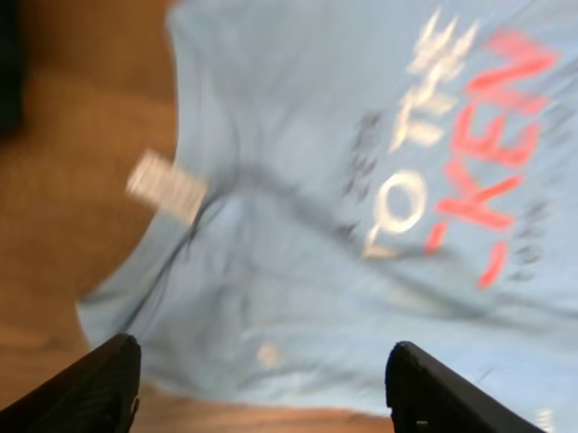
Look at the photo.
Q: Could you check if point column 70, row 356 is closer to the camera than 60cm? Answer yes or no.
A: Yes.
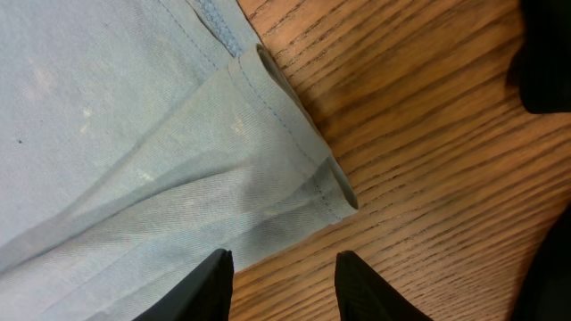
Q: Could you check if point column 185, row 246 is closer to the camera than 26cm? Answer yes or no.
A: Yes.
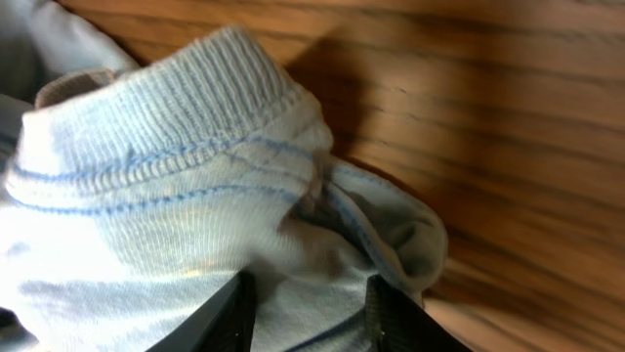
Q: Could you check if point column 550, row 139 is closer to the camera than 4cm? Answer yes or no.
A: No.
